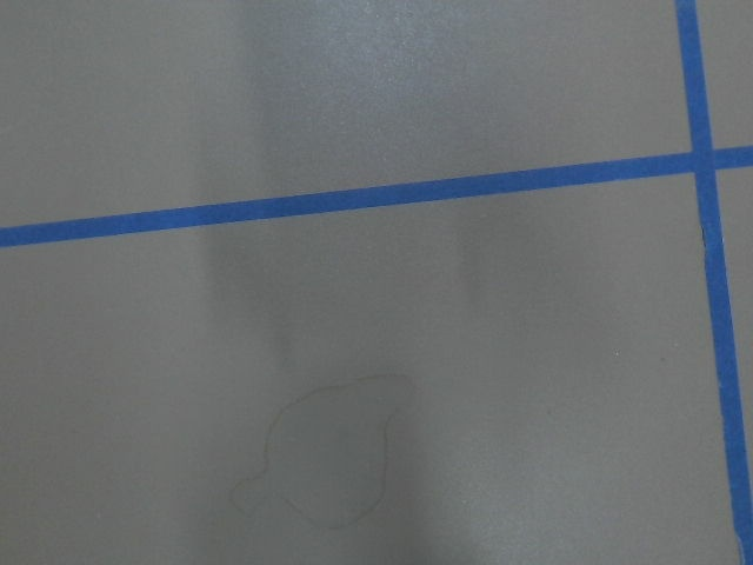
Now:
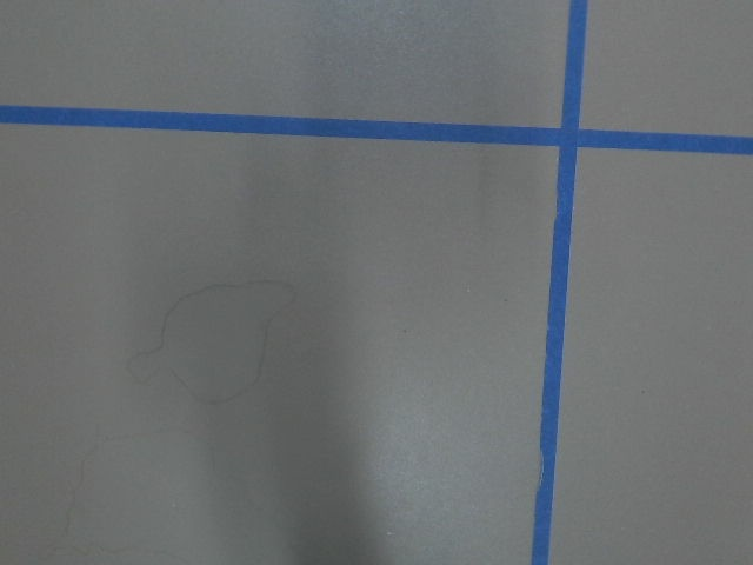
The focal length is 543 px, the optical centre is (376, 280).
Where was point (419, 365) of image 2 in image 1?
[572, 451]
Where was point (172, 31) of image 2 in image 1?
[237, 113]
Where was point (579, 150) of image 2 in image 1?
[718, 172]
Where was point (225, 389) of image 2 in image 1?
[346, 510]
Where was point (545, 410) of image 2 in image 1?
[733, 484]
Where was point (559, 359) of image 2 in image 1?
[739, 420]
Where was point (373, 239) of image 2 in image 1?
[495, 310]
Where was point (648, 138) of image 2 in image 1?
out of view
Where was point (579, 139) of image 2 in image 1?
[716, 161]
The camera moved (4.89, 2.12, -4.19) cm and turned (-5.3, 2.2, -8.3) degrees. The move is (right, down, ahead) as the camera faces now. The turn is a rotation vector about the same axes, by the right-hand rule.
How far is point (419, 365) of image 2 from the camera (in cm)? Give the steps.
In image 1: (572, 451)
Lens distortion: small
Without the rotation = (572, 451) rotated by (5.3, -2.2, 8.3) degrees = (522, 419)
Parallax in x = 522 − 419 = 103 px
Pixels from centre = 522 − 376 = 146 px
Depth = (focal length × move right − pixels from centre × move ahead) ÷ parallax = (543 × 4.89 − 146 × (-4.19)) ÷ 103 = (2655.27 − (-611.74)) ÷ 103 = 3267.01 ÷ 103 = 31.7 cm
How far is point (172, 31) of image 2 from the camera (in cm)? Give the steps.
In image 1: (237, 113)
Lens distortion: small
Without the rotation = (237, 113) rotated by (5.3, -2.2, 8.3) degrees = (240, 33)
Parallax in x = 240 − 172 = 68 px
Pixels from centre = 240 − 376 = -136 px
Depth = (focal length × move right − pixels from centre × move ahead) ÷ parallax = (543 × 4.89 − (-136) × (-4.19)) ÷ 68 = (2655.27 − 569.84) ÷ 68 = 2085.43 ÷ 68 = 30.7 cm
